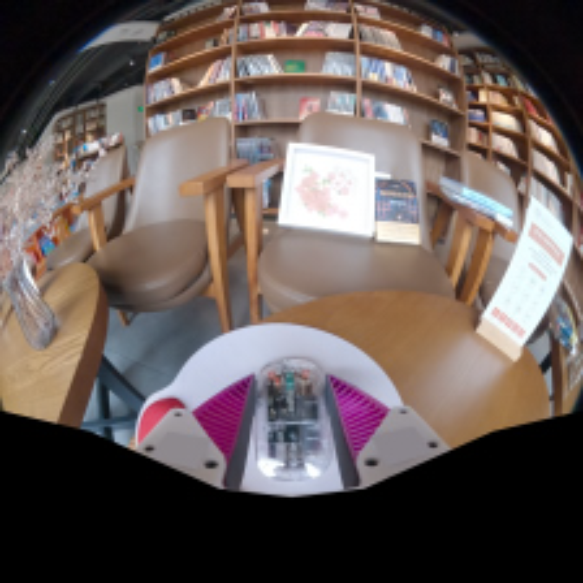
i need the depth for the round wooden table @ (417, 352)
(in mm)

approximately 233 mm

What is the true 3D distance from the propped picture book @ (329, 186) to the round wooden table @ (417, 352) in mm?

approximately 588 mm

Can you tell how far the propped picture book @ (329, 186) is from the camera in mm?

approximately 660 mm

how far is the spot at pixel (201, 378) from the white mat @ (261, 344) in real life
(in mm)

approximately 74 mm

